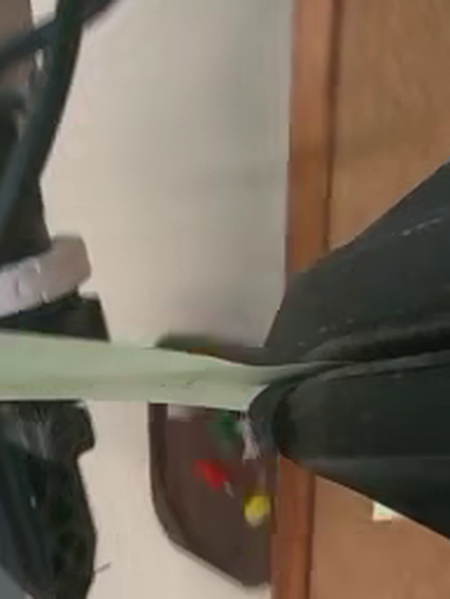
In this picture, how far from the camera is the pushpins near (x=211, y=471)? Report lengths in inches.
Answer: 13.4 in
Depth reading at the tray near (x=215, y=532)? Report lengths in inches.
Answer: 13.4 in
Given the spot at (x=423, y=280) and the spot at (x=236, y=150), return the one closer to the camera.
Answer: The spot at (x=423, y=280)
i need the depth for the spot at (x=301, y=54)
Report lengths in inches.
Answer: 10.5 in
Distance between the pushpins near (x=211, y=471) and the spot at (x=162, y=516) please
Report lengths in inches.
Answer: 2.0 in
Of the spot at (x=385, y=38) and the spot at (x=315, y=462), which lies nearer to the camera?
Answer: The spot at (x=315, y=462)
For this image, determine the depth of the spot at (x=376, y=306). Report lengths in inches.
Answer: 2.9 in
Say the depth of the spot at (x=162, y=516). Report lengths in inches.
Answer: 14.8 in
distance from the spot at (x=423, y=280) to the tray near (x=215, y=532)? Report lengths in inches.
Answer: 11.3 in
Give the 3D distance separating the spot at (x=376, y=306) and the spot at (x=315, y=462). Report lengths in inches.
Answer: 0.6 in
